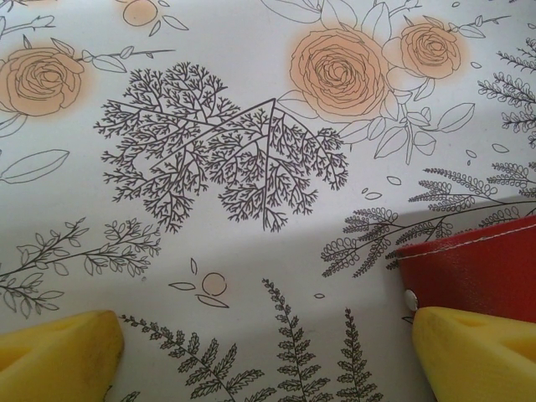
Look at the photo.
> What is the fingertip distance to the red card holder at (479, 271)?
0.060 metres
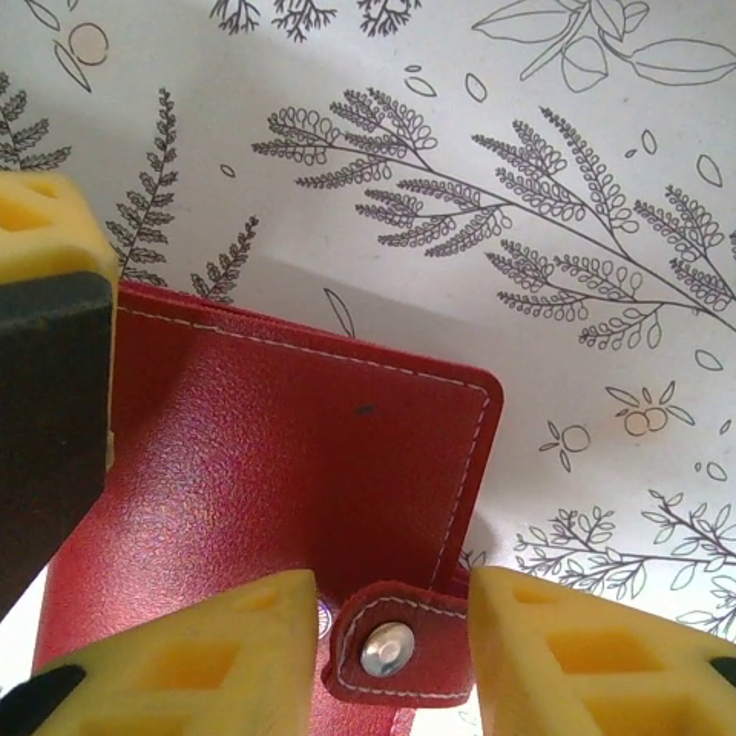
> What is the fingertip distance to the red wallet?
0.031 metres
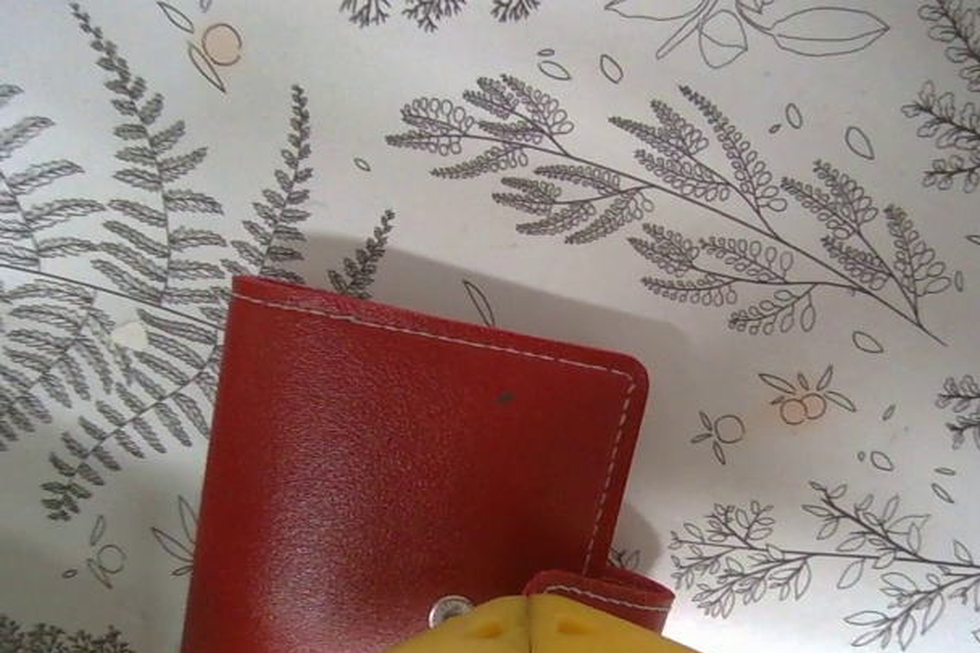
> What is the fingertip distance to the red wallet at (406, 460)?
0.035 metres
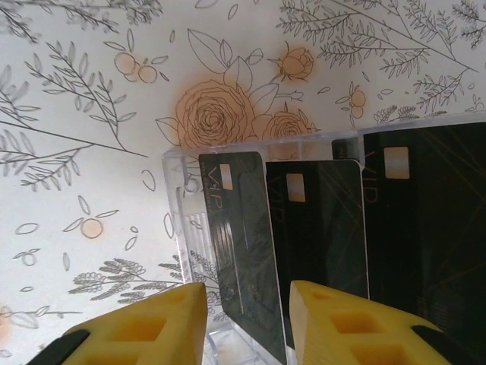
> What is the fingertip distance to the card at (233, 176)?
0.047 metres
